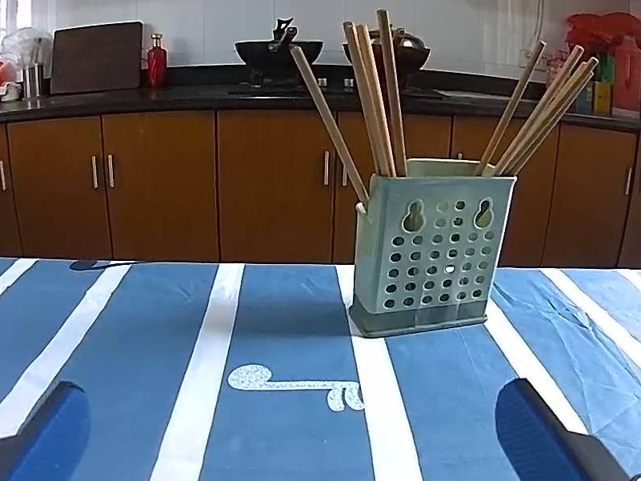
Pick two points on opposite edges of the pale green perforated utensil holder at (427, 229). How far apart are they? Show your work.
Real size ≈ 15.6 cm
Opposite edges: (426, 330), (438, 159)
Size in pixels = sqrt((438 - 426)^2 + (330 - 159)^2) = 171 px
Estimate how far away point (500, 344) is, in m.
0.411
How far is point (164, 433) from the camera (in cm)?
29.9
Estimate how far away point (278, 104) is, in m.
1.477
